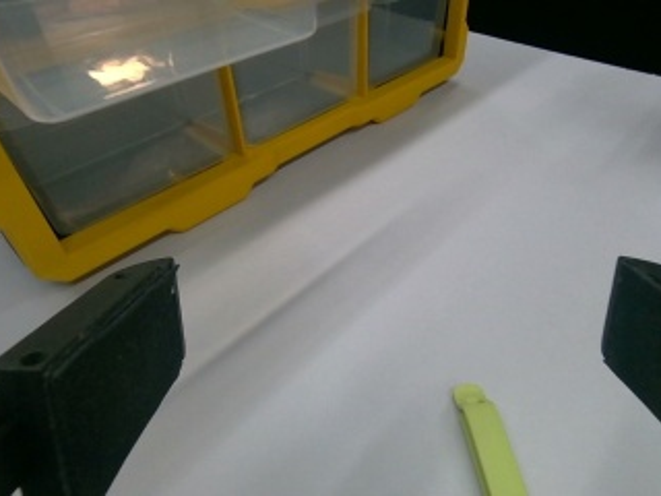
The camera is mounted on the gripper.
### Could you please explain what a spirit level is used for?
A spirit level is used to check whether a surface is perfectly horizontal or vertical.

### I'm checking: the spot at <250, 356> further than 0.11 m from the camera? Write 1 for yes and 0 for no.
1

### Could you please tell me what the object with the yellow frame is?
It looks like a storage organiser with clear plastic drawers.

### How far away does the strip at pixel <488, 439> sit from the point where this was shot?
0.17 m

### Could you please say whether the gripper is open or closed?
The gripper is open, with its two fingers spread wide apart.

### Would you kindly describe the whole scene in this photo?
A yellow-framed unit with clear plastic compartments stands on a white surface, with one clear drawer sticking out at the top left. A slim, light green object lies near the bottom of the view, and dark gripper fingers show at the left and right edges.

